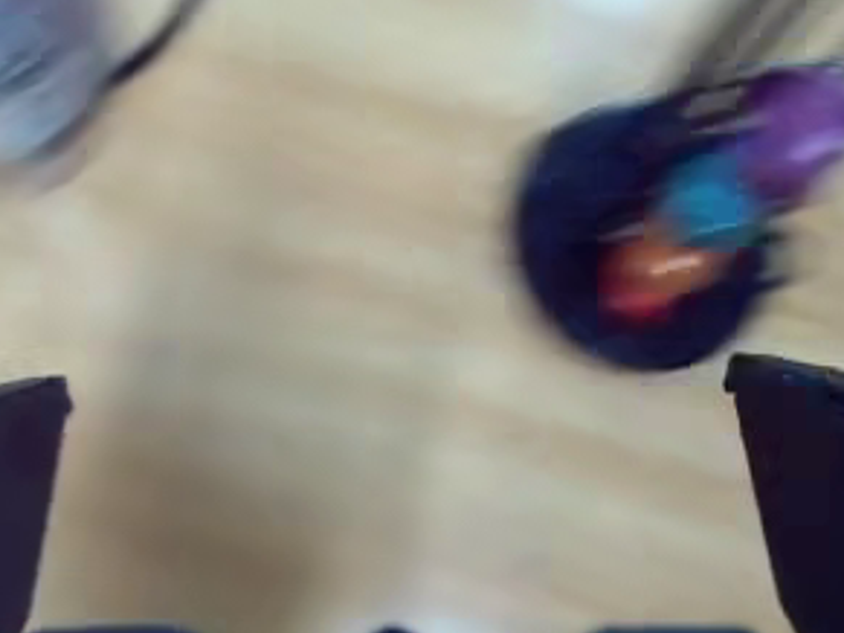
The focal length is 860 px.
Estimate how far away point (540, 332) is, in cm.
33.2
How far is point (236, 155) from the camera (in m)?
0.34
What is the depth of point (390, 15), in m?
0.35
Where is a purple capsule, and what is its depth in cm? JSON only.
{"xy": [813, 111], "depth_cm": 22.2}
